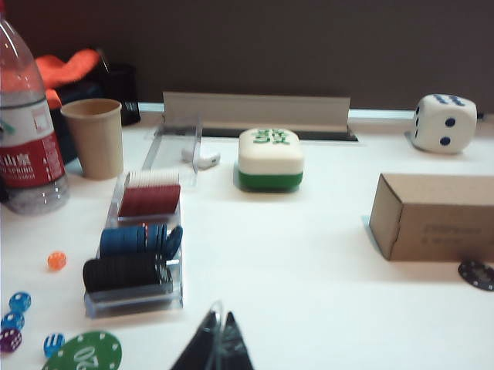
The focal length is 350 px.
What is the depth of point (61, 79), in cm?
53.3
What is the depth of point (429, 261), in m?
0.352
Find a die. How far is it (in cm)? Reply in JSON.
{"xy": [444, 119], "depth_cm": 56.3}
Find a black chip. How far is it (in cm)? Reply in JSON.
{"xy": [477, 274], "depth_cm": 33.6}
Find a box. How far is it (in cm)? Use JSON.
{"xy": [428, 217], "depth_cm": 32.8}
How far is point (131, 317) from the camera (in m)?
0.284
